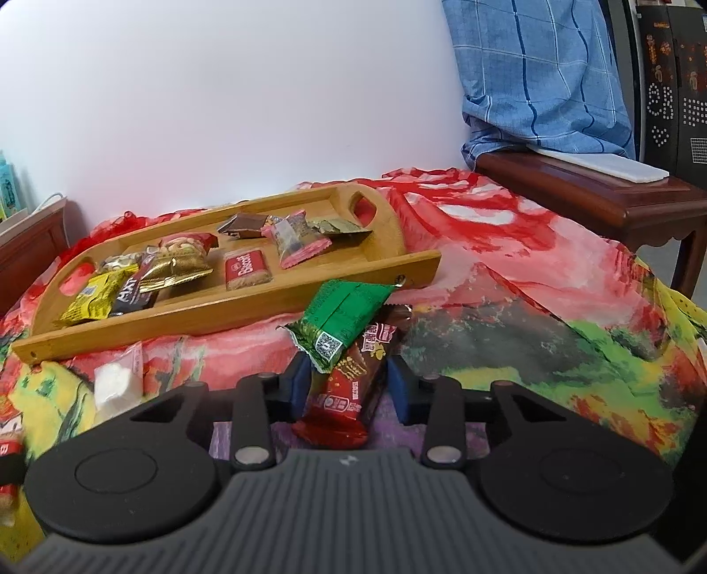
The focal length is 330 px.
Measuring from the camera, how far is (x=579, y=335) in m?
0.166

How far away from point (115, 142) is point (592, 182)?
923 millimetres

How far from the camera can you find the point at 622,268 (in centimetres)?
23.5

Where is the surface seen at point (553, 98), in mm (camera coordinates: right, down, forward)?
(437, -392, 528)

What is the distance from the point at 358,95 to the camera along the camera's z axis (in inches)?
23.70

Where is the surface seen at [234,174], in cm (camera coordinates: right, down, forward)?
(-24.2, -22.5, 64.3)

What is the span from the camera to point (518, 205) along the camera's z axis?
16.24 inches

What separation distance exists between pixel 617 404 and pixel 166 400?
20.6 centimetres

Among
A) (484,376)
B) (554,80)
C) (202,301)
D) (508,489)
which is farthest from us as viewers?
(554,80)

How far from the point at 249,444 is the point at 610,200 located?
1.494 feet

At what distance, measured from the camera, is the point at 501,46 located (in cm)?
50.1

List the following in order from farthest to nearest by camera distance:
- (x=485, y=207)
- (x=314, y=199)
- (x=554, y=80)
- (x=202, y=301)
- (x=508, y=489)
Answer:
(x=554, y=80), (x=314, y=199), (x=485, y=207), (x=202, y=301), (x=508, y=489)

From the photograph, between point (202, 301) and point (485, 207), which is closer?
point (202, 301)

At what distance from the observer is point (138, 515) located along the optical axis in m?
0.034

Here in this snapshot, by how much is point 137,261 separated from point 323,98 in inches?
19.16

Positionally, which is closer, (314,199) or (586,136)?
(314,199)

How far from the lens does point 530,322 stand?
18.5 cm

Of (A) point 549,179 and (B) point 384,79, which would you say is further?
(B) point 384,79

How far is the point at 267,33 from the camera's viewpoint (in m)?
0.511

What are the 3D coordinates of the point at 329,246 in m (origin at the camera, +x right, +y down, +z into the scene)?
(-0.018, -0.031, 0.290)

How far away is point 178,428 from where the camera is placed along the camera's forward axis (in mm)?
62

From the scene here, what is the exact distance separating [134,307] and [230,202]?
1.602 ft

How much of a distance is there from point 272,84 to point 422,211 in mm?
451
